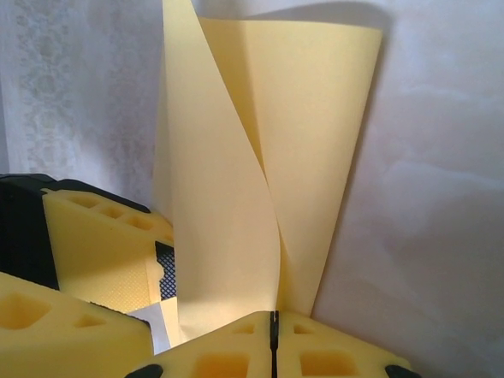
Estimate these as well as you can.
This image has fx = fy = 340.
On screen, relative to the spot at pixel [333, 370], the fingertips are higher.
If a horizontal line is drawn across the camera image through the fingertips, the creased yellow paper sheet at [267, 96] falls above it.
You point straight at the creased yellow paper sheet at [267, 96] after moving 0.2 cm to the left and 5.9 cm up.
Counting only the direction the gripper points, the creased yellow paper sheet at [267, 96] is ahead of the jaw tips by 2.2 cm.
